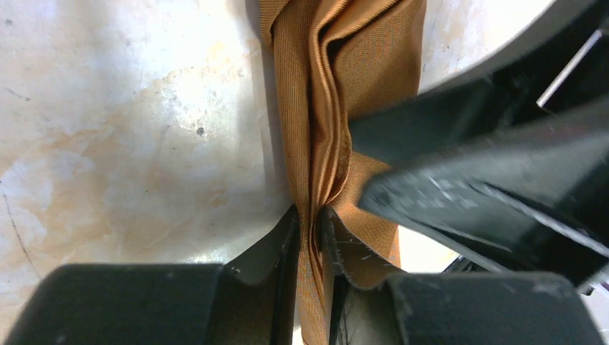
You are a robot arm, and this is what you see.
hand lateral shift for the cloth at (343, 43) - 0.014 meters right.
